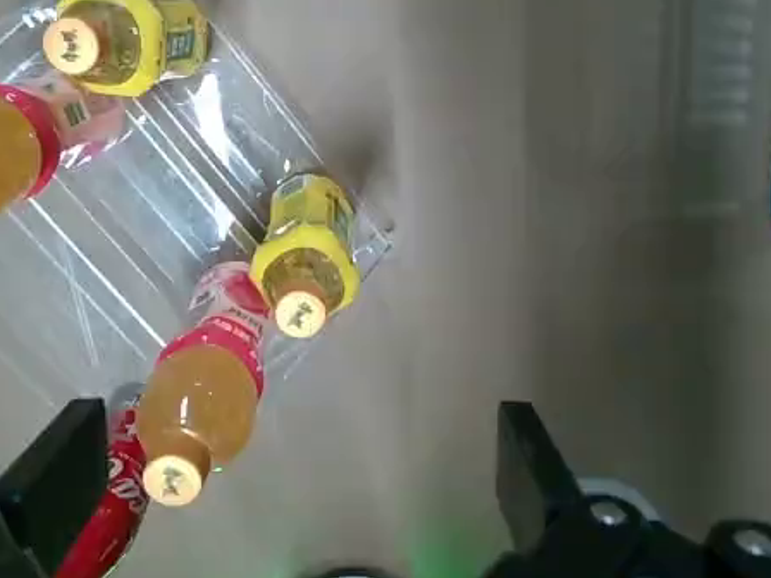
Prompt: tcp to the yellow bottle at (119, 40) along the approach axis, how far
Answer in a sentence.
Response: The axial distance from the jaws to the yellow bottle at (119, 40) is 21.5 cm.

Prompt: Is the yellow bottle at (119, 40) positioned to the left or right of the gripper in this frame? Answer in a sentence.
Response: To center on the yellow bottle at (119, 40), the arm must translate left.

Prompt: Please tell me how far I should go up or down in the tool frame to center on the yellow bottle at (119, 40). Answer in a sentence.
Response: From the hand camera's perspective, the yellow bottle at (119, 40) is offset from the gripper centerline by 10.7 cm up.

